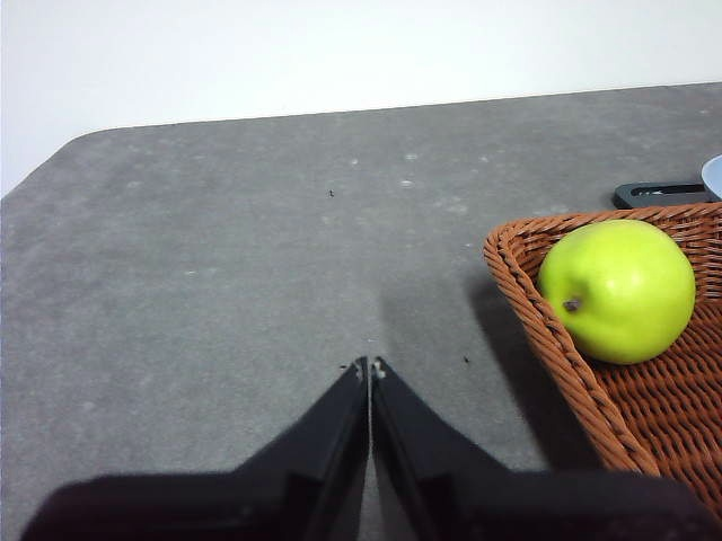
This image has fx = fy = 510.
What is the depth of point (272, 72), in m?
0.679
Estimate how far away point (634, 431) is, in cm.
23.7
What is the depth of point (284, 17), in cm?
64.3
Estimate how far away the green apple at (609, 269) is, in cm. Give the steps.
Real size ≈ 7.1 cm
Endpoints: (581, 226), (663, 350)
Size in pixels = √((663 - 581)² + (350 - 226)²) = 149 px
Depth = focal length · real size / size in pixels = 510 · 7.1 / 149 = 24.3 cm
